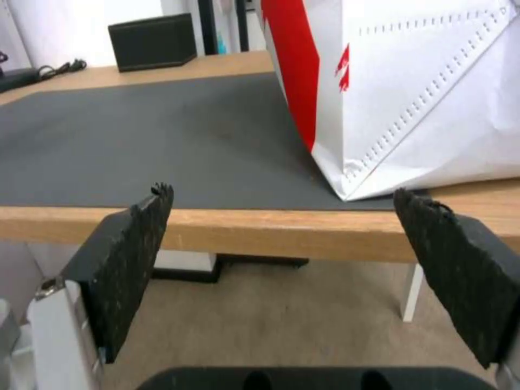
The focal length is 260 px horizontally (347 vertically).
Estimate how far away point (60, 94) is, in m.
0.630
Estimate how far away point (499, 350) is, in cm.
7.4
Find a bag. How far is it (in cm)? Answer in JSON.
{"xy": [401, 88], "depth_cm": 19.6}
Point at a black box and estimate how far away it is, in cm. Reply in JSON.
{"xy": [157, 42], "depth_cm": 72.0}
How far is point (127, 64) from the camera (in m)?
0.757
